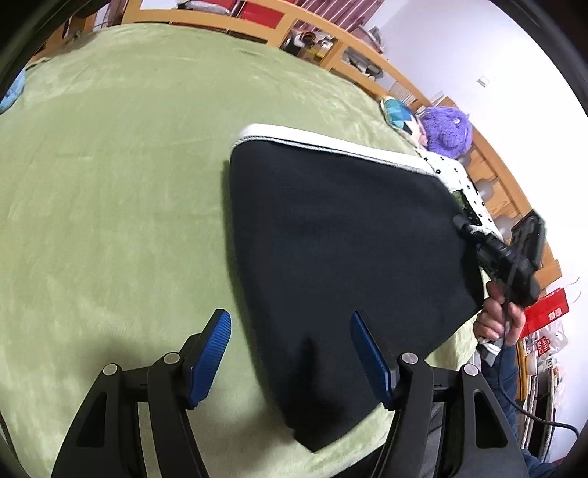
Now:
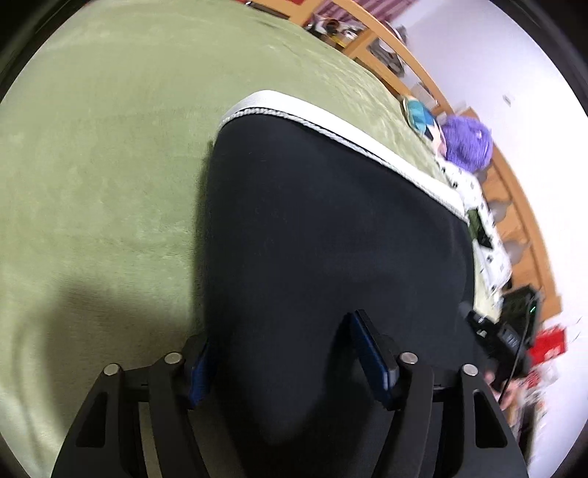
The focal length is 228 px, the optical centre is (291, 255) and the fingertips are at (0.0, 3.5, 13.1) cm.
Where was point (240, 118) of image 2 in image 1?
[242, 145]
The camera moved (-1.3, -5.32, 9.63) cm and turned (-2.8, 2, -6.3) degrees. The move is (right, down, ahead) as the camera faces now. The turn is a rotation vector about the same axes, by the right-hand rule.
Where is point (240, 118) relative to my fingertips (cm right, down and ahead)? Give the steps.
In image 1: (242, 145)
Lens distortion: too large to triangulate
Depth: about 11.7 cm
Right of the camera: about -3.0 cm
Down from the camera: about -8.2 cm
Offset = (right, down, depth) - fingertips = (-3.0, -8.2, 11.7) - (0.0, 3.5, 13.1) = (-3.0, -11.7, -1.4) cm
If I closed now, would that point be between the fingertips? no
